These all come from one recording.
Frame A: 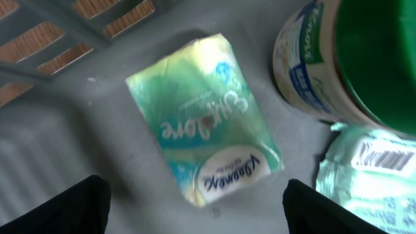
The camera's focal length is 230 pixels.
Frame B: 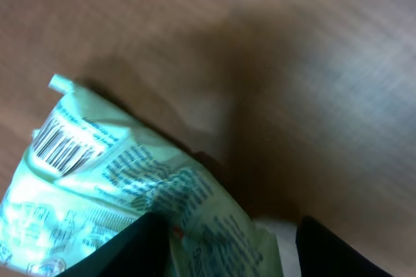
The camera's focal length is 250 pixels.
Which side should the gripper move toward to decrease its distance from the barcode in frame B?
left
